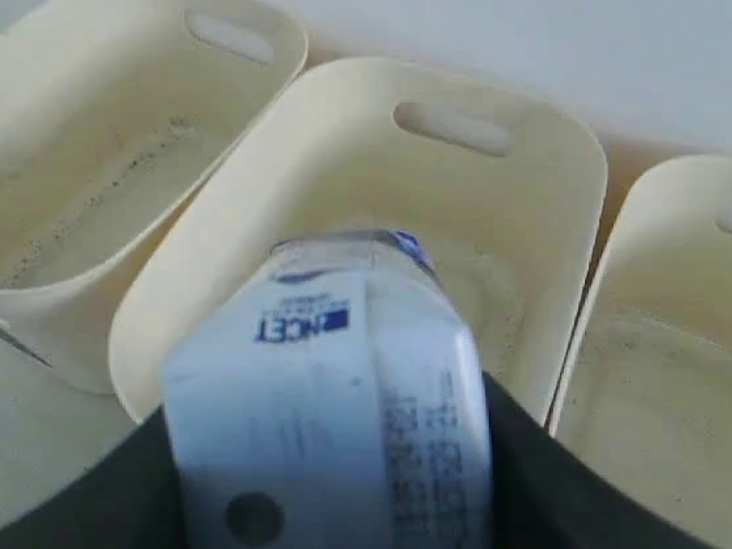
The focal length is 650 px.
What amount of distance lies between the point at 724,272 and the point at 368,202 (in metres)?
0.216

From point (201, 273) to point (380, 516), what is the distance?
0.266 meters

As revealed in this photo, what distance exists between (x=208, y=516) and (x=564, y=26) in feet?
1.027

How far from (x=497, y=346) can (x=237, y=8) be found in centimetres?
27.7

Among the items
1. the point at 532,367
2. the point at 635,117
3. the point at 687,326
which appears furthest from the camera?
the point at 687,326

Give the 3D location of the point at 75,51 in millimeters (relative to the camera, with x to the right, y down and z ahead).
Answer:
(-194, -149, 424)

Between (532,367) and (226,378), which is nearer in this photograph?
(226,378)

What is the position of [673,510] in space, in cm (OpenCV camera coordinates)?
(16.4, 12.6, 36.2)

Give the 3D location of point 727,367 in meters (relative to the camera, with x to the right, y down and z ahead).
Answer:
(0.216, 0.055, 0.403)

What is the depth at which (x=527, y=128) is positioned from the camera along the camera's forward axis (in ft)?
1.215

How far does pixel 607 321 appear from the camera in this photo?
418 millimetres

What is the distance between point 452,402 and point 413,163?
35.9 centimetres

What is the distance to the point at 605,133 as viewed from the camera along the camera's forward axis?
14.21 inches

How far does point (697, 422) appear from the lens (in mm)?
388

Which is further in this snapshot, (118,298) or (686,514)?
(686,514)

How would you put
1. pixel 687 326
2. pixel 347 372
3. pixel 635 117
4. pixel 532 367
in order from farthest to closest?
pixel 687 326 > pixel 635 117 > pixel 532 367 > pixel 347 372

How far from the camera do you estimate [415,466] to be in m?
0.082

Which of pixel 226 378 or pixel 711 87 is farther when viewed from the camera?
pixel 711 87

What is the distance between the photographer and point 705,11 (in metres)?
0.287

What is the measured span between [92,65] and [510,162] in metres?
0.290

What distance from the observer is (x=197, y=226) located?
316 mm

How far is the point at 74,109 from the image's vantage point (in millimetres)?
443

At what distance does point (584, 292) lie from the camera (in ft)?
0.931
